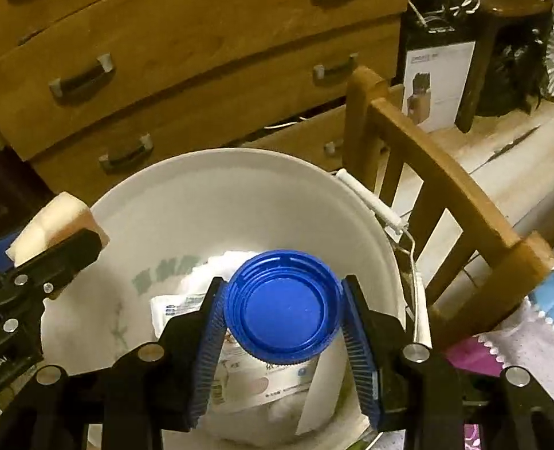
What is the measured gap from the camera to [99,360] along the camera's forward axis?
255 millimetres

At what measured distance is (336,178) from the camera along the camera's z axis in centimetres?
24.9

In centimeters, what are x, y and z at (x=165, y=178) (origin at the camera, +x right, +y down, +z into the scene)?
(-9.1, -3.7, 27.6)

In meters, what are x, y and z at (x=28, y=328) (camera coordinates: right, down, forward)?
(-0.093, 0.041, 0.104)

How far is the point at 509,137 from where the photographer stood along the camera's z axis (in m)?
0.893

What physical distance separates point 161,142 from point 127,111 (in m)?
0.098

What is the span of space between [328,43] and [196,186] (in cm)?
46.3

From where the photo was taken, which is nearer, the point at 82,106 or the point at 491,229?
the point at 491,229

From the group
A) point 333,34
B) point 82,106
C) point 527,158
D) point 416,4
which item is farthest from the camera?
point 527,158

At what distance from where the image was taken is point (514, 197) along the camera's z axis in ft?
2.622

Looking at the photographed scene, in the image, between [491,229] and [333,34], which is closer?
[491,229]

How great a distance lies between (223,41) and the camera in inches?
19.66

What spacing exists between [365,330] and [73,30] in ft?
1.686

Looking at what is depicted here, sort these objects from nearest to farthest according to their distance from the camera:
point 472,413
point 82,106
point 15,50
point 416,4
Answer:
point 472,413 → point 15,50 → point 82,106 → point 416,4

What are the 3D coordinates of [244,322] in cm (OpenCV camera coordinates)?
(-1.1, 3.2, 11.3)

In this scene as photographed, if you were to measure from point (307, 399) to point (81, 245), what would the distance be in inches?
9.44

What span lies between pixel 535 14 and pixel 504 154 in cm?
43.2

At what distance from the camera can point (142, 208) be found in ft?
0.937

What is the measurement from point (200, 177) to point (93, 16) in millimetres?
323

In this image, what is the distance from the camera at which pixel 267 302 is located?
0.115 metres

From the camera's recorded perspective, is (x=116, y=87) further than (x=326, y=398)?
Yes

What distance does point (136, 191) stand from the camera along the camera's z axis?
0.271m

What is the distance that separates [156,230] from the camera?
12.20 inches
